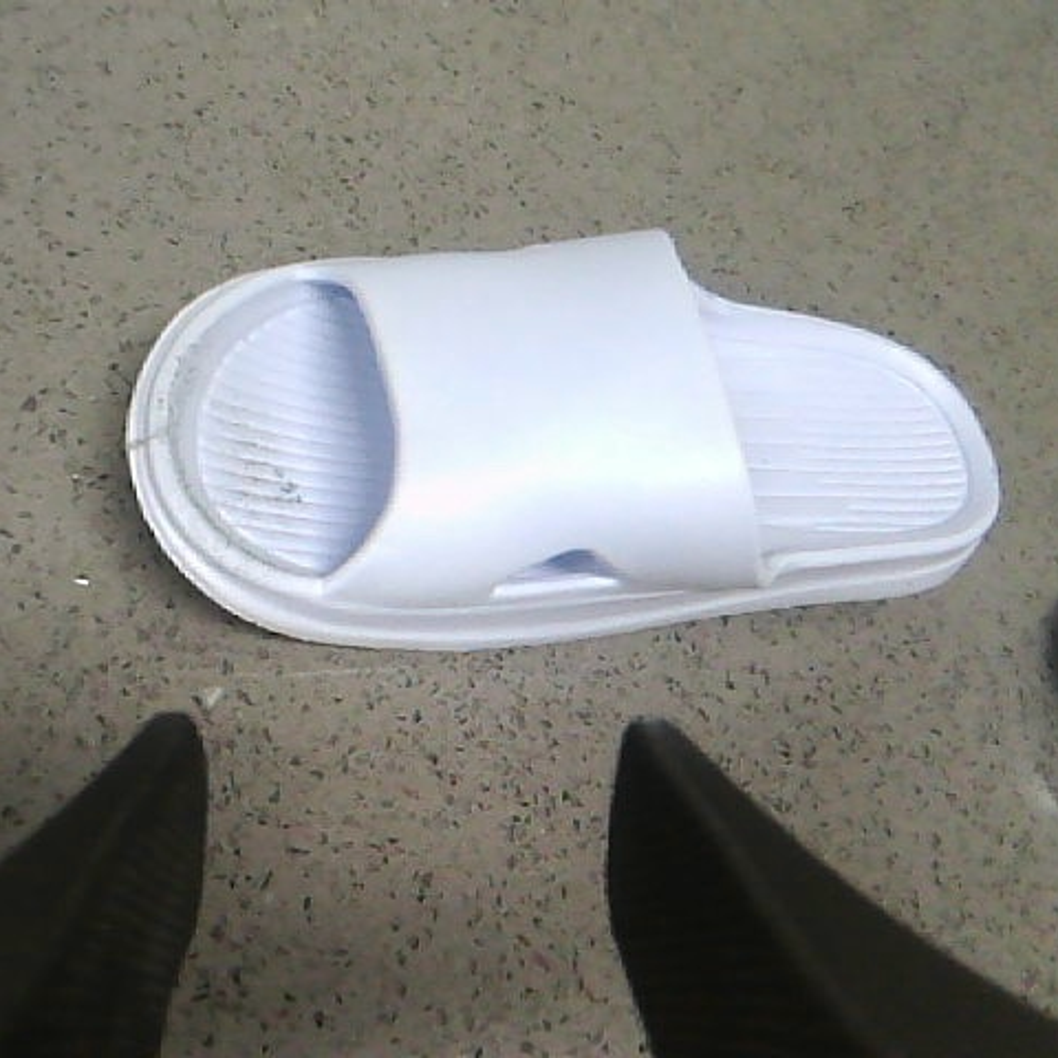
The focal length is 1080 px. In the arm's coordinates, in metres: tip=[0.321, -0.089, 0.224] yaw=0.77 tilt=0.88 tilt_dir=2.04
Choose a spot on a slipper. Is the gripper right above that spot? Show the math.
Slipper: pixel (554, 441)
Spot straight below the gripper: (200, 900)
Error right in the picture ≈ 0.055 m
Error up in the picture ≈ 0.089 m
Picture right, in the arm's axes = (cos(yaw), sin(yaw)) = (cos(0.77), sin(0.77)) = (0.718, 0.696)
Picture up, in the arm's axes = (-sin(yaw), cos(yaw)) = (-0.696, 0.718)
Move = error right × picture right + error up × picture up = 0.055 × (0.718, 0.696) + 0.089 × (-0.696, 0.718) = (-0.022, 0.102) m
Target = tip + move = (0.321, -0.089) + (-0.022, 0.102) = (0.299, 0.013) m
Distance to move = √((-0.022)² + 0.102²) = 0.104 m
Lined up (within 0.02 m)? 0.104 ≥ 0.02, so no
